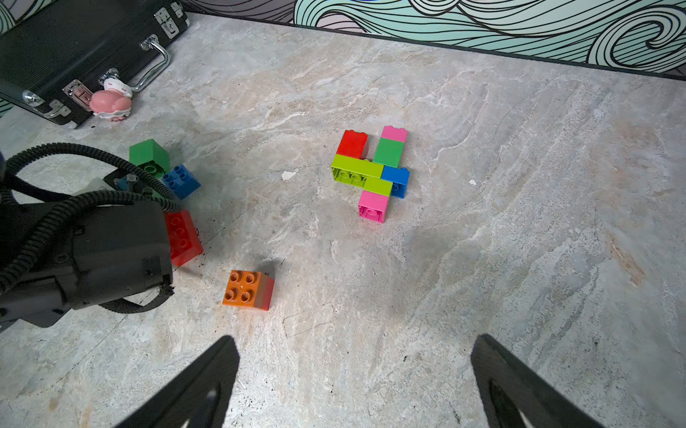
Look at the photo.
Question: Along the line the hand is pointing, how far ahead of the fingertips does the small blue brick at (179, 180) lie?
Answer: around 23.9 cm

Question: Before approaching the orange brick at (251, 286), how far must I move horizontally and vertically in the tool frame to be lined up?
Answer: 9.7 cm to the left; 7.8 cm down

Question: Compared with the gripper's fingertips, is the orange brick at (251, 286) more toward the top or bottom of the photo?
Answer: top

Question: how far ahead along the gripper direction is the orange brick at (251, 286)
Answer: around 11.7 cm

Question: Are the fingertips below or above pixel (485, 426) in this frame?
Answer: above

